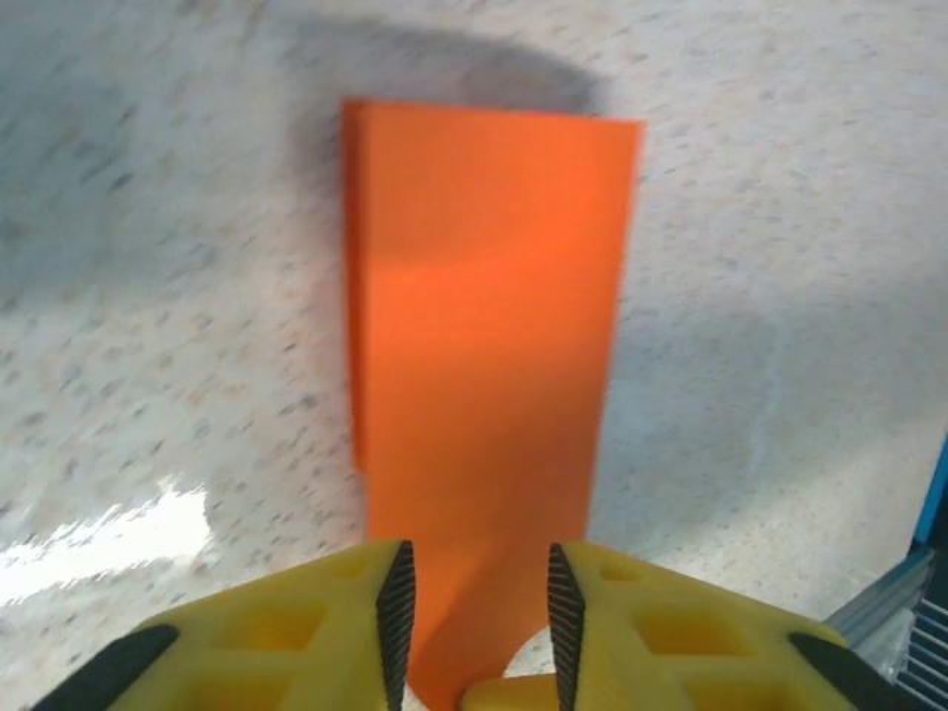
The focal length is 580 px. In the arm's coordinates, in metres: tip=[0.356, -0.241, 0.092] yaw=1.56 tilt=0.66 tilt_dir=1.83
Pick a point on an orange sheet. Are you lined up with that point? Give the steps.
Orange sheet: at (485, 215)
Spot straight below the gripper: (305, 410)
Error right in the image: about 0.040 m
Error up in the image: about 0.050 m
Image right, in the arm's axes = (cos(yaw), sin(yaw)) = (cos(1.56), sin(1.56)) = (0.011, 1.000)
Image up, in the arm's axes = (-sin(yaw), cos(yaw)) = (-1.000, 0.011)
Move = error right * image right + error up * image up = 0.040 * (0.011, 1.000) + 0.050 * (-1.000, 0.011) = (-0.050, 0.041) m
New position = tip + move = (0.356, -0.241) + (-0.050, 0.041) = (0.306, -0.200) m
Length of the move = sqrt((-0.050)^2 + 0.041^2) = 0.065 m
Lined up (within 0.02 m)? 0.065 >= 0.02, so no
